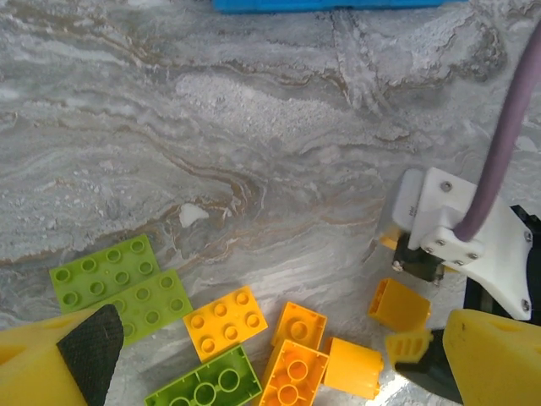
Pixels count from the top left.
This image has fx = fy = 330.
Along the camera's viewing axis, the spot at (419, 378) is 19.2 centimetres out.
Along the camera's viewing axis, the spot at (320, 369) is 21.1 centimetres out.
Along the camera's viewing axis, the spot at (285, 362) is 21.3 centimetres out.
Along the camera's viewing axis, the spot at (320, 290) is 25.8 centimetres out.
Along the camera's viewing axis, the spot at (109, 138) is 26.3 centimetres out.
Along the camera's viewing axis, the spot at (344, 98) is 32.9 centimetres out.
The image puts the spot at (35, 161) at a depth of 24.4 centimetres.
